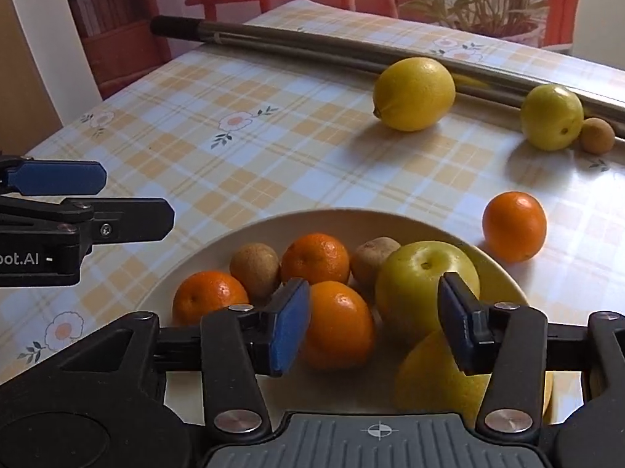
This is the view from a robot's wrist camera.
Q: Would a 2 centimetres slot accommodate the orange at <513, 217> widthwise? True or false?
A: false
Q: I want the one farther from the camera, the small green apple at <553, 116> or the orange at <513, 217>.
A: small green apple
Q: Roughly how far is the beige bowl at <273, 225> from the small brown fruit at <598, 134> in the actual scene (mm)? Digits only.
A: 229
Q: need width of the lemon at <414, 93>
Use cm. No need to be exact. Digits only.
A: 6
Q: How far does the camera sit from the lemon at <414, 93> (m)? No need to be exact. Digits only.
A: 0.32
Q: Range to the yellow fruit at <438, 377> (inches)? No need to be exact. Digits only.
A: 6
